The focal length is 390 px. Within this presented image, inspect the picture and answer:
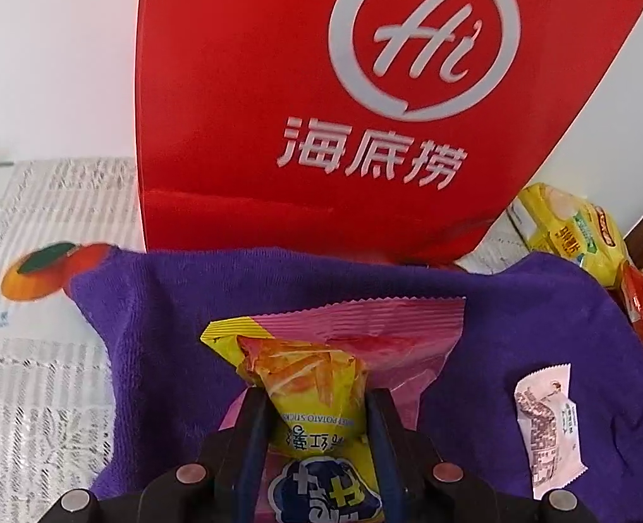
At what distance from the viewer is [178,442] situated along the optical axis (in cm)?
13.9

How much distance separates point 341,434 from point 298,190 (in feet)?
0.41

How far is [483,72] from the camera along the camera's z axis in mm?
149

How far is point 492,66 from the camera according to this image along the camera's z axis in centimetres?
14.7

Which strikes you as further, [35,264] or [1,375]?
[35,264]

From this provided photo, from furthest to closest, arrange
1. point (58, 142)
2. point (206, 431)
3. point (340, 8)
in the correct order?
point (58, 142) → point (206, 431) → point (340, 8)

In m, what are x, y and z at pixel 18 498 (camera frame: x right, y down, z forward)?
(-0.132, 0.097, 0.104)

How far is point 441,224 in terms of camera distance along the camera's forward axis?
0.23m

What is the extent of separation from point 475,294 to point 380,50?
15.5 centimetres

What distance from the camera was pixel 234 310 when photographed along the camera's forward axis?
179 mm

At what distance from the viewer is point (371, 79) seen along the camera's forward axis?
149 mm

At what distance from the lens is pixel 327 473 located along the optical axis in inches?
3.92

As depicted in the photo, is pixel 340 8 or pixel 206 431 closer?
pixel 340 8

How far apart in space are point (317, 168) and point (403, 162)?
0.142 ft

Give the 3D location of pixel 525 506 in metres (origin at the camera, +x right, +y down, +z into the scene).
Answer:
(0.044, 0.050, 0.062)

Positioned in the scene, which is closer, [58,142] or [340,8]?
[340,8]

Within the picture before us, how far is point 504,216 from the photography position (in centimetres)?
36.9

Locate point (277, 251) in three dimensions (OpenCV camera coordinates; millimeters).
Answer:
(-22, -5, 191)

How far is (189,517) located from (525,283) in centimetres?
25.1

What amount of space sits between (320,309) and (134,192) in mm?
183

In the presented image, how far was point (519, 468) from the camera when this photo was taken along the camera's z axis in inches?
6.93

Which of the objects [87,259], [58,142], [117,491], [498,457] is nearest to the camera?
[117,491]

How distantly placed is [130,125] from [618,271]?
477 millimetres
